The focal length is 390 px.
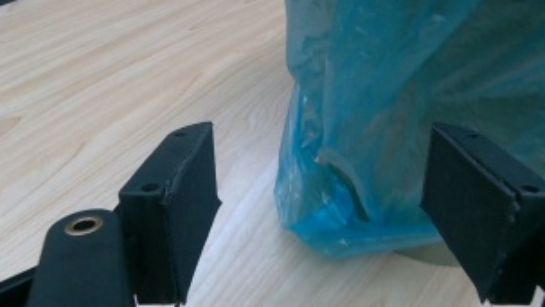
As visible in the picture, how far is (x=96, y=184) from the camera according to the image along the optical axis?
10.71 inches

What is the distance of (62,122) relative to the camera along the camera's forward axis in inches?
12.22

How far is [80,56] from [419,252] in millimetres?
334

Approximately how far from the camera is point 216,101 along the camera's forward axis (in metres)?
0.326

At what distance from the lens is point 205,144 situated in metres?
0.099

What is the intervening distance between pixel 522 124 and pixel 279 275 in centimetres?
15.0

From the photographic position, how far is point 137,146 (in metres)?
0.295

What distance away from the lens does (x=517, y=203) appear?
2.80 inches

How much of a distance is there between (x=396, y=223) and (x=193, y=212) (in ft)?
0.440

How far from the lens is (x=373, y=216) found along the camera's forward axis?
0.631 feet

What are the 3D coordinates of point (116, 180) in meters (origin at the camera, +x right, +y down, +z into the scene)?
(-0.107, 0.019, 0.274)

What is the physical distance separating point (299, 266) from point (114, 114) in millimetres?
192

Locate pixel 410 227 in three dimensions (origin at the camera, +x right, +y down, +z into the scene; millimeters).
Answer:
(70, 37, 194)

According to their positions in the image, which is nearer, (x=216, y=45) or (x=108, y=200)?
(x=108, y=200)

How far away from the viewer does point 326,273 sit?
229mm

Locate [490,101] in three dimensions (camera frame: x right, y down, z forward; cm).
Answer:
(7.5, -1.8, 13.1)

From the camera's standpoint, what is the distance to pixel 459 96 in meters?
0.133

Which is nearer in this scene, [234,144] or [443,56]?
[443,56]

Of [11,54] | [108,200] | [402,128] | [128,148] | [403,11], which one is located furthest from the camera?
[11,54]

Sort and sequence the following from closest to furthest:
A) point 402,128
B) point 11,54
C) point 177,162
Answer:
point 177,162
point 402,128
point 11,54

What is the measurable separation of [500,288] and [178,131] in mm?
82

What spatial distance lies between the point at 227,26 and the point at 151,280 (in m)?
0.360

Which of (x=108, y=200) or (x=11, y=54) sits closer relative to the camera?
(x=108, y=200)
